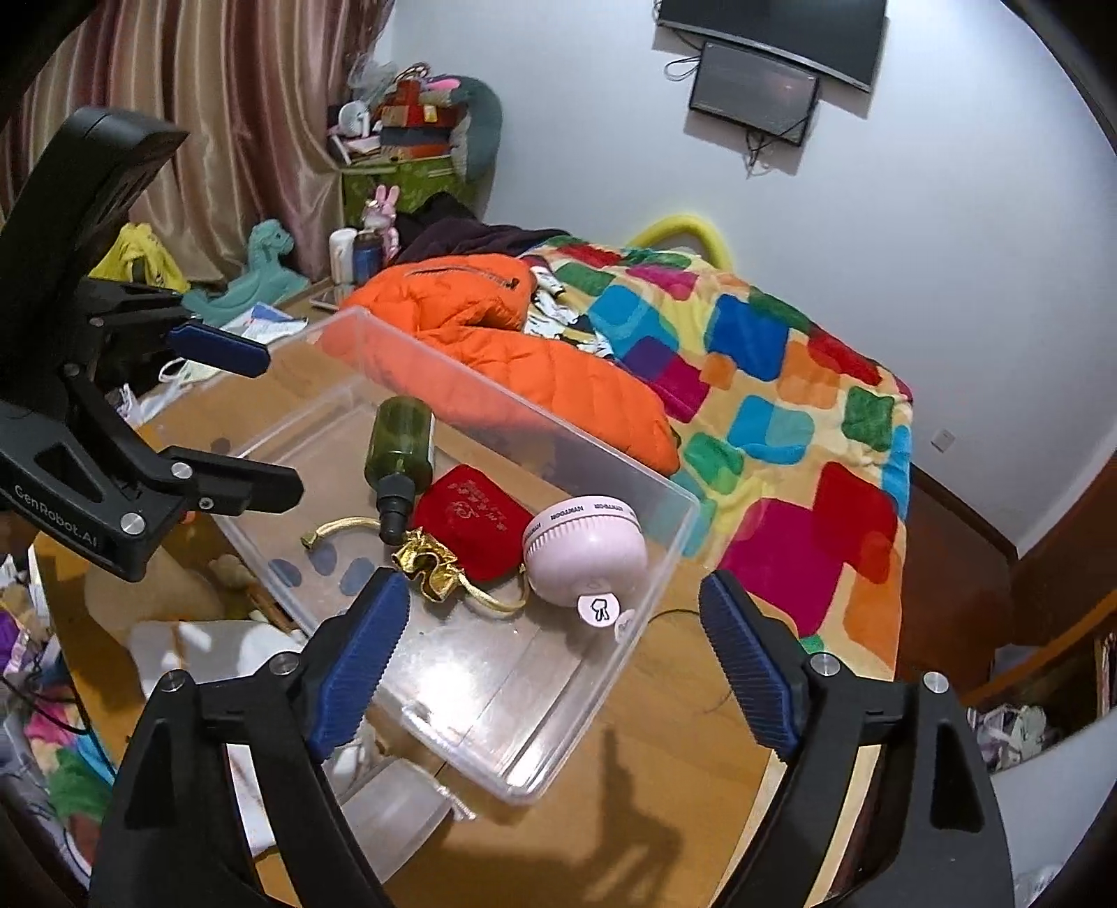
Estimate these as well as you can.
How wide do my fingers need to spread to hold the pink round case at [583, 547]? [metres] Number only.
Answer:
0.057
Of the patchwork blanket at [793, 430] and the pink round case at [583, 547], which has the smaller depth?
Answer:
pink round case
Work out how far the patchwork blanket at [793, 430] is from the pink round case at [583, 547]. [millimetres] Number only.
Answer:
508
